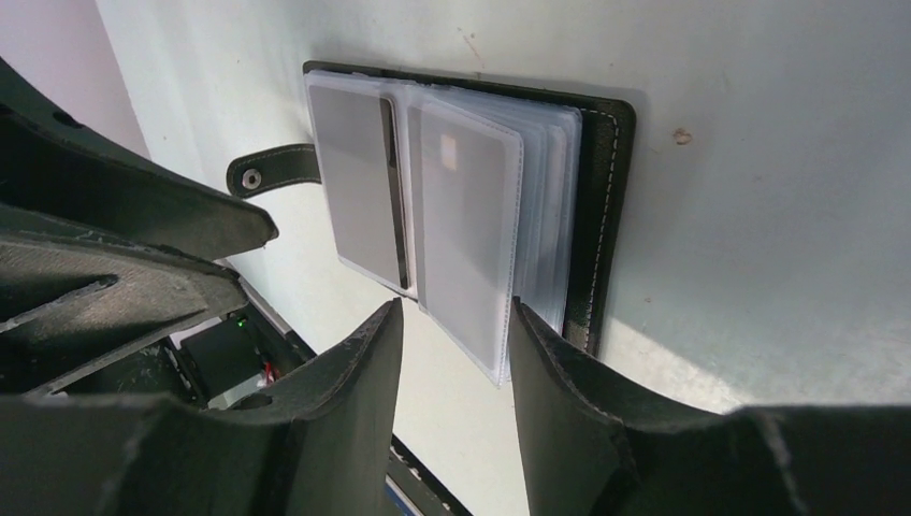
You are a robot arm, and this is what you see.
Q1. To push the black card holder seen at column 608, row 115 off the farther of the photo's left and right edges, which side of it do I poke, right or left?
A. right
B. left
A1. A

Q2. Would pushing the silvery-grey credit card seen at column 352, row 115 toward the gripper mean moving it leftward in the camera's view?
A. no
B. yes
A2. A

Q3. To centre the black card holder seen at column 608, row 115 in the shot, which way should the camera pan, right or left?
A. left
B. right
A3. B

